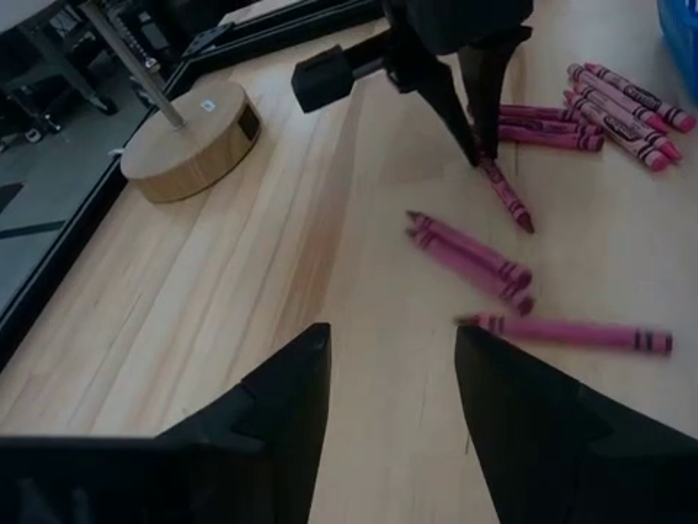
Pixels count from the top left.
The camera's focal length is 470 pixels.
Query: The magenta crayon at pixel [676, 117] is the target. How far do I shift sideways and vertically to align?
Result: Right 16.8 cm, up 4.5 cm.
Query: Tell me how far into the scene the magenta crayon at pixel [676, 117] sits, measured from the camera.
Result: About 25.9 cm.
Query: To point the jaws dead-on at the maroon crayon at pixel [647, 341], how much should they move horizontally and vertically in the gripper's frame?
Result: Right 11.4 cm, down 4.2 cm.
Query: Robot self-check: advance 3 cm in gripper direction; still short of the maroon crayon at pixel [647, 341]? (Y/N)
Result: Y.
